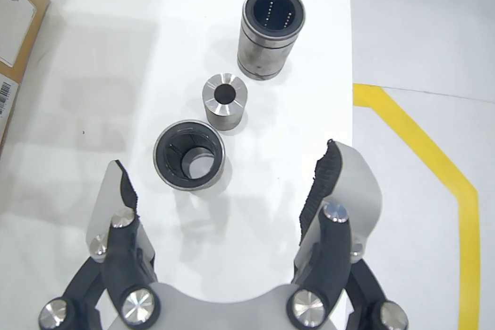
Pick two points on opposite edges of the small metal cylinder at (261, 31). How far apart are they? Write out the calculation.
Actual size ≈ 4.6 cm
Edge pixels: (240, 29), (297, 36)
Apparent size = √((297 - 240)² + (36 - 29)²) = 57 px
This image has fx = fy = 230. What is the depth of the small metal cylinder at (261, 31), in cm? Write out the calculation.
Distance = focal length × actual size / apparent size = 230 × 4.6 / 57 = 18.6 cm
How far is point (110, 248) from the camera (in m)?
0.076
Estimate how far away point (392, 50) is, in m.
0.948
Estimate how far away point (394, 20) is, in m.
0.984
